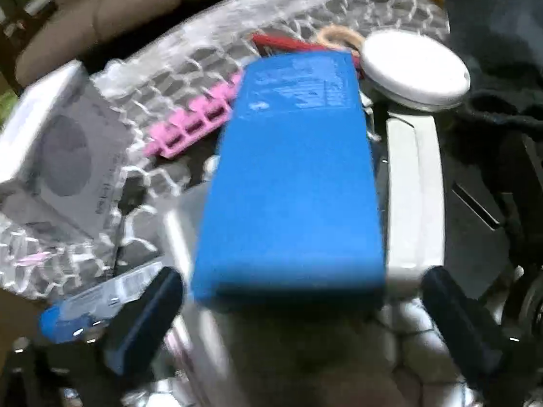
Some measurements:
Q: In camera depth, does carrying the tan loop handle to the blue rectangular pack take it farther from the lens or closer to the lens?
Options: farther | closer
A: closer
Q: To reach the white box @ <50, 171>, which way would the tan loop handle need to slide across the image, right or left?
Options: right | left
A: left
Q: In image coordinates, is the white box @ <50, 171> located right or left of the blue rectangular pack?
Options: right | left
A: left
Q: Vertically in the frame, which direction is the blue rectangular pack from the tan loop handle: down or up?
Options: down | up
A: down
